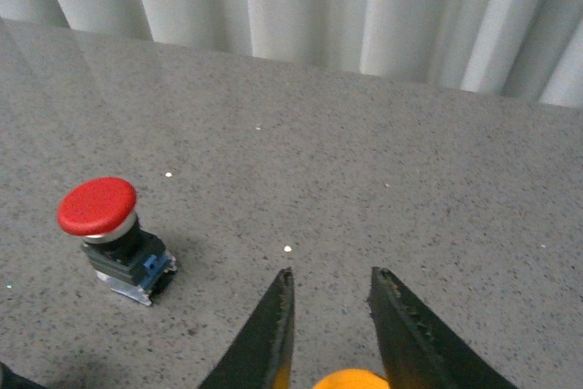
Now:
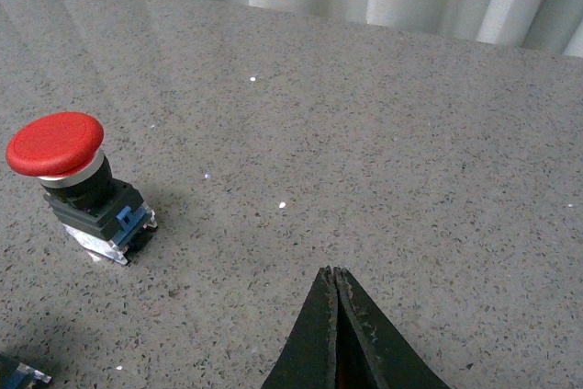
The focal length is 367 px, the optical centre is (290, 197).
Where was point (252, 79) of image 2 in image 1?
[258, 128]
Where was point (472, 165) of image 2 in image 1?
[456, 209]
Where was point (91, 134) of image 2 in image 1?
[127, 198]
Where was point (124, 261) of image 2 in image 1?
[148, 303]
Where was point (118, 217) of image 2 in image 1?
[145, 265]
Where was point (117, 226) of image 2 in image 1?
[144, 272]
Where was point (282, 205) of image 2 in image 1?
[287, 249]
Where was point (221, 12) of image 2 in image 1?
[227, 63]
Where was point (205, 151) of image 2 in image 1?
[216, 198]
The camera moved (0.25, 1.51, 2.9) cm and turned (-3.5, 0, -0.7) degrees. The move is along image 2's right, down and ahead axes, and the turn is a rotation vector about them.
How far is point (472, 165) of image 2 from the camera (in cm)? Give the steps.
Same point in image 1: (456, 209)
Lens distortion: small
With the camera's turn undone = (456, 209) rotated by (3.5, 0, 0.7) degrees = (456, 189)
Shift in y = 189 - 165 = 24 px
Pixels from centre = 189 - 197 = -8 px
Depth = (focal length · move down - pixels from centre · move ahead) / shift = (367 · 1.51 - (-8) · 2.9) / 24 = (554.17 - (-23.2)) / 24 = 577.37 / 24 = 24.1 cm
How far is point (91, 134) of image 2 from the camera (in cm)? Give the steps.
Same point in image 1: (127, 198)
Lens distortion: small
With the camera's turn undone = (127, 198) rotated by (3.5, 0, 0.7) degrees = (127, 174)
Shift in y = 174 - 134 = 40 px
Pixels from centre = 174 - 197 = -23 px
Depth = (focal length · move down - pixels from centre · move ahead) / shift = (367 · 1.51 - (-23) · 2.9) / 40 = (554.17 - (-66.7)) / 40 = 620.87 / 40 = 15.5 cm
